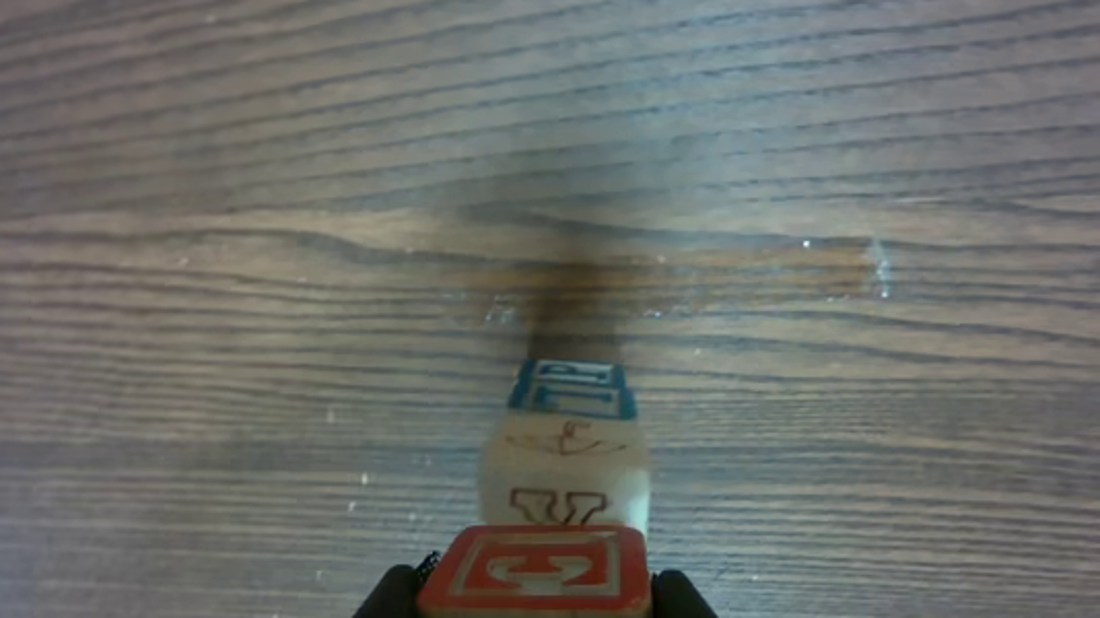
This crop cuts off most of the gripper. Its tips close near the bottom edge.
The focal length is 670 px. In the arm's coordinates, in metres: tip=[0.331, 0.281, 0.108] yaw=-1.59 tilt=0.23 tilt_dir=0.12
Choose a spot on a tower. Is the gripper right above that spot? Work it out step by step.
Tower: pixel (569, 439)
Going straight down, the gripper lands at: (557, 607)
Offset right in the picture ≈ 0.001 m
Offset up in the picture ≈ 0.012 m
Picture right, in the arm's axes = (cos(yaw), sin(yaw)) = (cos(-1.59), sin(-1.59)) = (-0.019, -1.000)
Picture up, in the arm's axes = (-sin(yaw), cos(yaw)) = (1.000, -0.019)
Move = offset right * picture right + offset up * picture up = 0.001 * (-0.019, -1.000) + 0.012 * (1.000, -0.019) = (0.012, -0.001) m
Goal = tip + move = (0.331, 0.281) + (0.012, -0.001) = (0.343, 0.280) m
Length of the move = sqrt(0.012^2 + (-0.001)^2) = 0.012 m
Lined up (within 0.02 m)? 0.012 < 0.02, so yes
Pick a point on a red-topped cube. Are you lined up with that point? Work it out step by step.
Red-topped cube: pixel (532, 567)
Going straight down, the gripper lands at: (557, 607)
Offset right in the picture ≈ -0.003 m
Offset up in the picture ≈ 0.009 m
Picture right, in the arm's axes = (cos(yaw), sin(yaw)) = (cos(-1.59), sin(-1.59)) = (-0.019, -1.000)
Picture up, in the arm's axes = (-sin(yaw), cos(yaw)) = (1.000, -0.019)
Move = offset right * picture right + offset up * picture up = -0.003 * (-0.019, -1.000) + 0.009 * (1.000, -0.019) = (0.009, 0.003) m
Goal = tip + move = (0.331, 0.281) + (0.009, 0.003) = (0.340, 0.284) m
Length of the move = sqrt(0.009^2 + 0.003^2) = 0.009 m
Lined up (within 0.02 m)? 0.009 < 0.02, so yes
